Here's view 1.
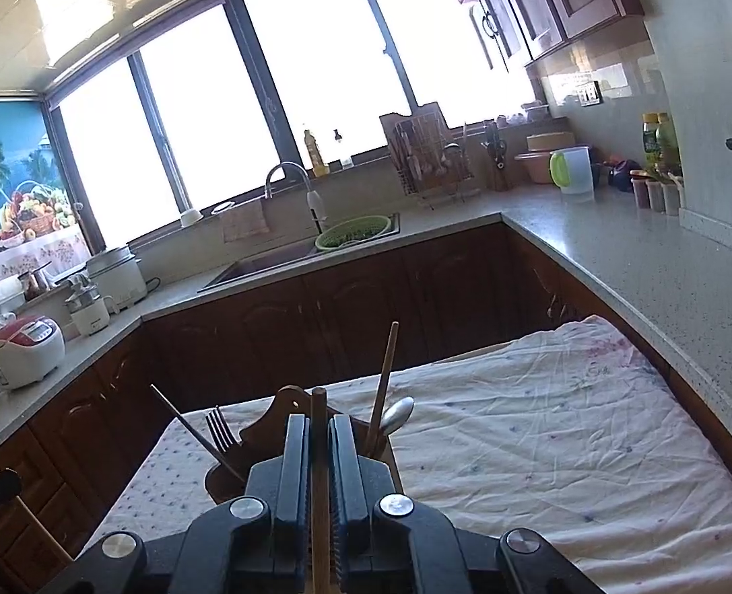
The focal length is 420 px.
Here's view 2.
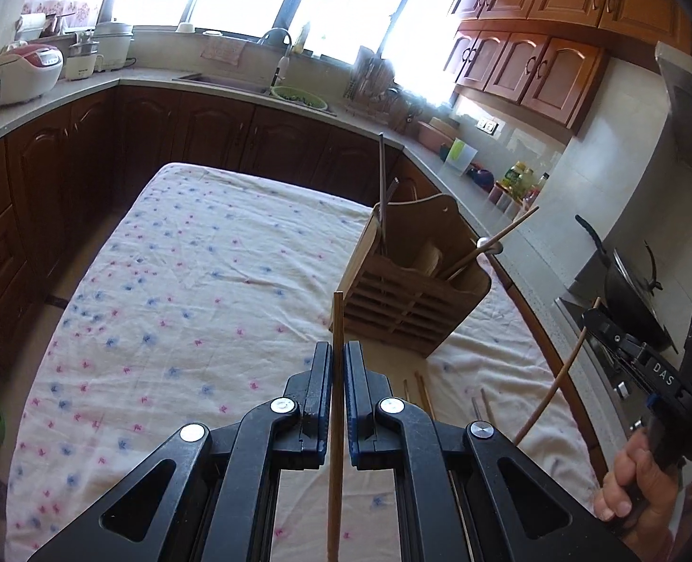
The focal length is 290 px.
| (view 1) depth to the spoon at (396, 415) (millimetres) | 294 |
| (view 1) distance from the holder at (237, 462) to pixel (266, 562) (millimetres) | 301 |
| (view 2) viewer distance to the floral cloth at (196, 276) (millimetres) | 316 |
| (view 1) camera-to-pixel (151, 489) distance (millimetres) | 510 |
